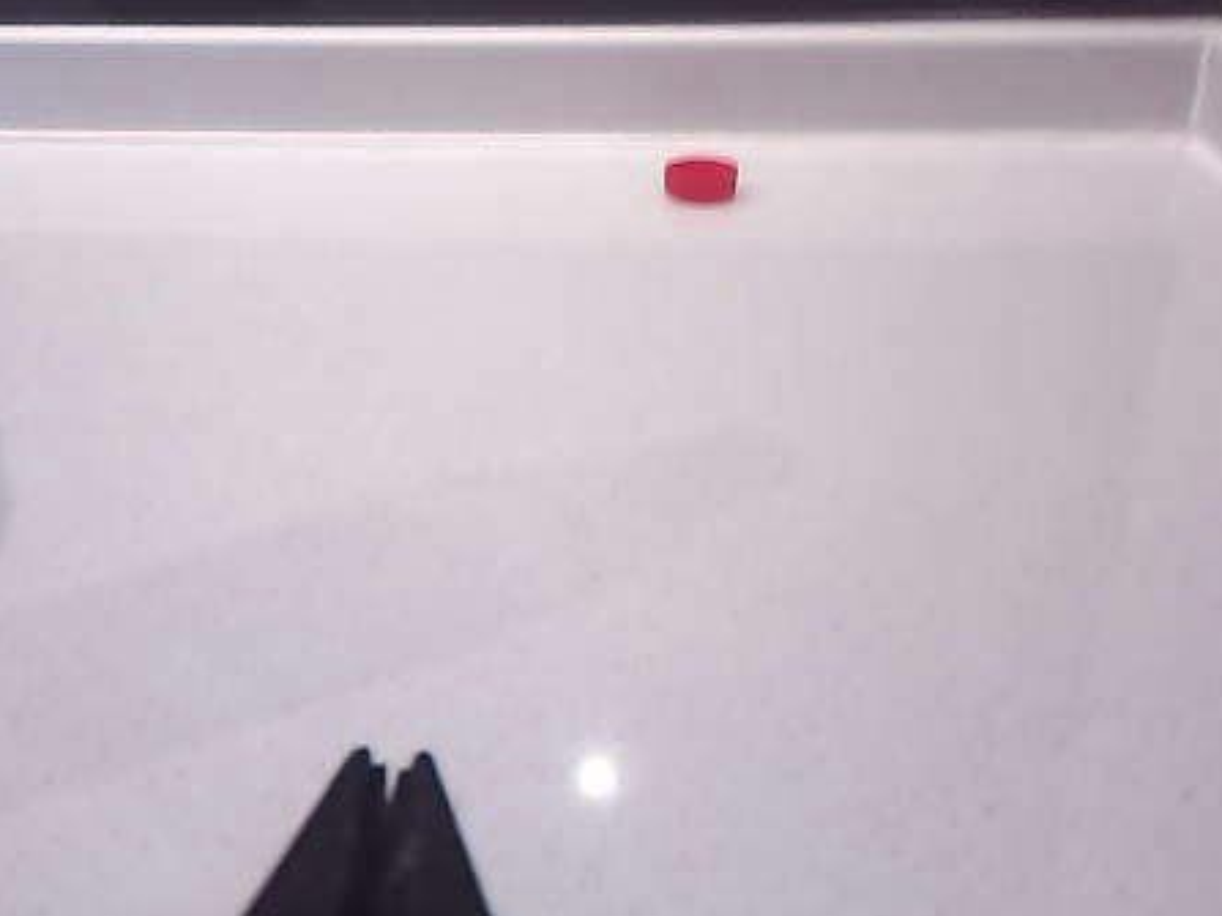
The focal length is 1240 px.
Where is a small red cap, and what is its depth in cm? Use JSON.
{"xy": [695, 176], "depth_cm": 56.6}
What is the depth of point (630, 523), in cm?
33.8
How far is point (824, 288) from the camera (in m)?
0.480
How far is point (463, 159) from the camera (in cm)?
63.3
